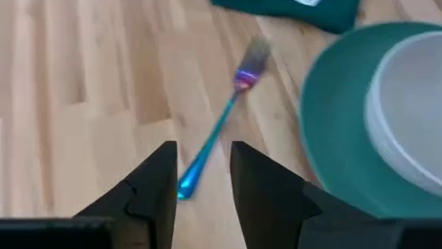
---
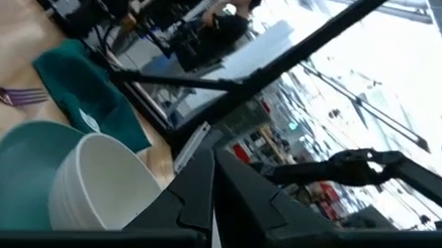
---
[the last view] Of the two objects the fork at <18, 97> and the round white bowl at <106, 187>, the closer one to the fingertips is the round white bowl.
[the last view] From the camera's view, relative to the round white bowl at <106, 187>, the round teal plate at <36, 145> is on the left.
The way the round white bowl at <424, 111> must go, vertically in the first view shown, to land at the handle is down.
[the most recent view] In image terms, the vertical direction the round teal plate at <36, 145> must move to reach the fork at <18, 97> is up.
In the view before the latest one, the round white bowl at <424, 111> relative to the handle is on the right.
